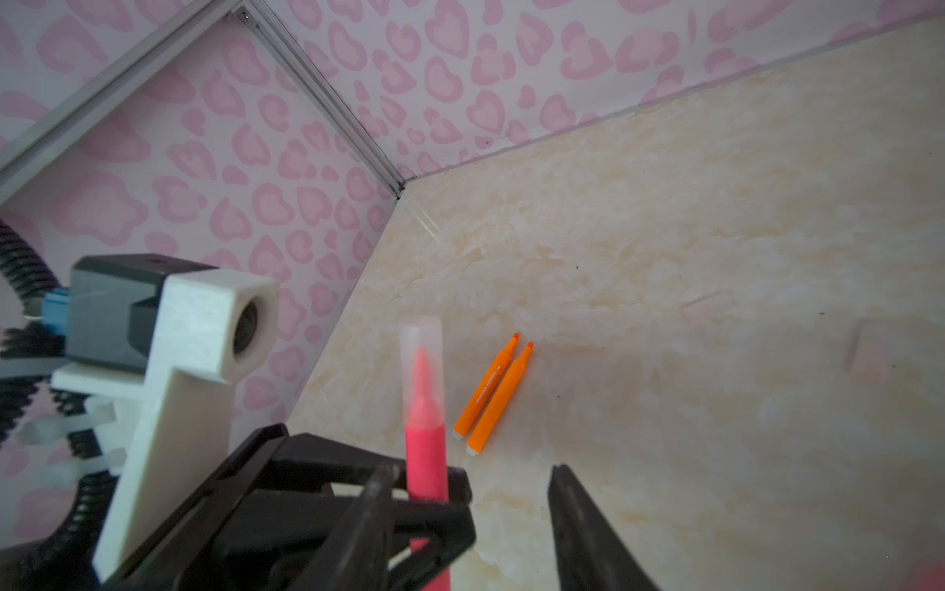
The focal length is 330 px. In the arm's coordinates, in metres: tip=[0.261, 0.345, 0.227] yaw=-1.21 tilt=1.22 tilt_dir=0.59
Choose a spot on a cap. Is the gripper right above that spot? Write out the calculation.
Cap: at (421, 347)
Going straight down, the gripper lands at: (626, 545)
Offset right in the picture: about -0.012 m
Offset up in the picture: about 0.041 m
Picture right, in the arm's axes = (cos(yaw), sin(yaw)) = (cos(-1.21), sin(-1.21)) = (0.353, -0.936)
Picture up, in the arm's axes = (-sin(yaw), cos(yaw)) = (0.936, 0.353)
Move = offset right * picture right + offset up * picture up = -0.012 * (0.353, -0.936) + 0.041 * (0.936, 0.353) = (0.034, 0.026) m
Target = tip + move = (0.261, 0.345) + (0.034, 0.026) = (0.295, 0.371) m
Distance to move = sqrt(0.034^2 + 0.026^2) = 0.043 m
Lined up (within 0.02 m)? 0.043 >= 0.02, so no
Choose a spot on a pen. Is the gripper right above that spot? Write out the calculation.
Pen: at (425, 461)
Going straight down, the gripper lands at: (626, 545)
Offset right in the picture: about -0.025 m
Offset up in the picture: about 0.011 m
Picture right, in the arm's axes = (cos(yaw), sin(yaw)) = (cos(-1.21), sin(-1.21)) = (0.353, -0.936)
Picture up, in the arm's axes = (-sin(yaw), cos(yaw)) = (0.936, 0.353)
Move = offset right * picture right + offset up * picture up = -0.025 * (0.353, -0.936) + 0.011 * (0.936, 0.353) = (0.001, 0.027) m
Target = tip + move = (0.261, 0.345) + (0.001, 0.027) = (0.262, 0.372) m
Distance to move = sqrt(0.001^2 + 0.027^2) = 0.027 m
Lined up (within 0.02 m)? 0.027 >= 0.02, so no
